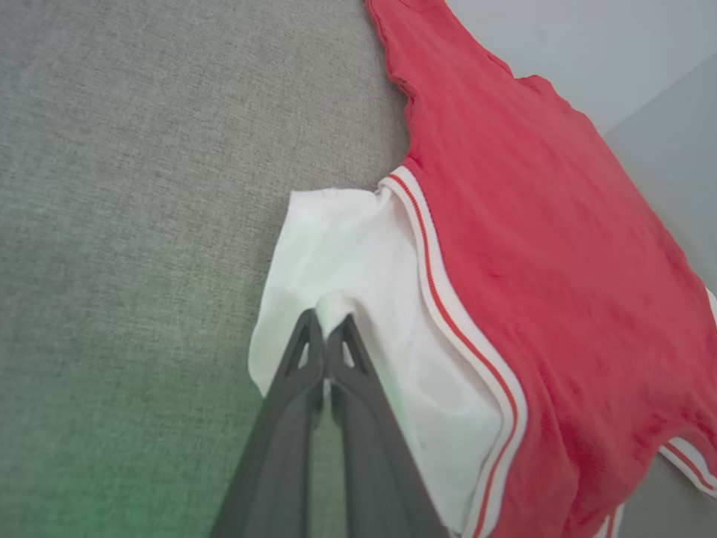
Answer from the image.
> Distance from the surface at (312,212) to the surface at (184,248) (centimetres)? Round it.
5 cm
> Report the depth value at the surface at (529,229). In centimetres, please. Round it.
22 cm
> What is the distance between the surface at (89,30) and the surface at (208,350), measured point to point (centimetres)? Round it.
14 cm
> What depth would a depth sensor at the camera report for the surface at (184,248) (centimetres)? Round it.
12 cm
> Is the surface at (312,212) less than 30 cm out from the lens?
Yes
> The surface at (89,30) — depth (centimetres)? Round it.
13 cm
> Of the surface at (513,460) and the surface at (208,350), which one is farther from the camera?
The surface at (513,460)
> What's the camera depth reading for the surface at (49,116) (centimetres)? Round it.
11 cm
